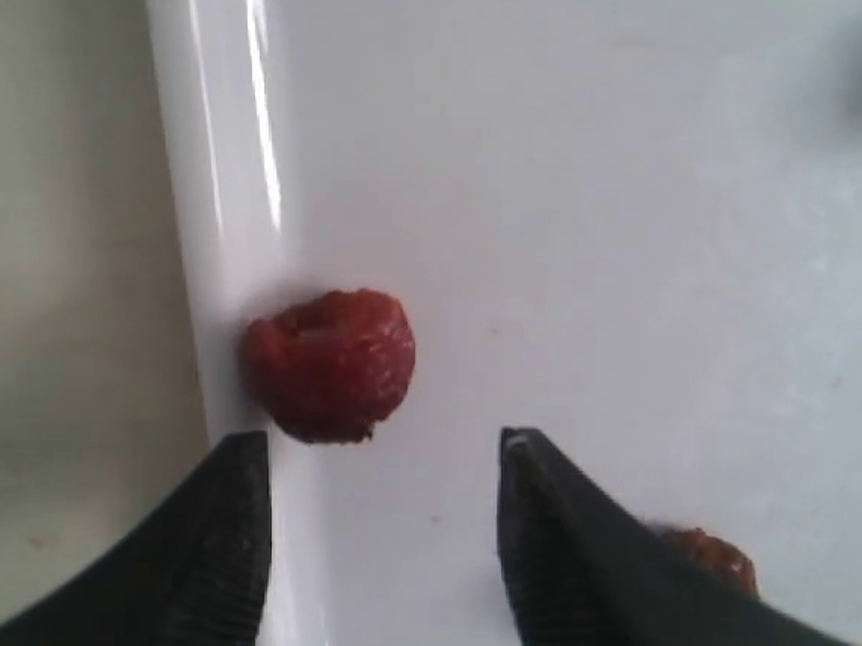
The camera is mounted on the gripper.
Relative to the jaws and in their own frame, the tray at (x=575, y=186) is 3.6cm right, 4.1cm up and 3.6cm forward.
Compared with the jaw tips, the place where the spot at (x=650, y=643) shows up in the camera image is lower.
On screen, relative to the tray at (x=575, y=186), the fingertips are lower.
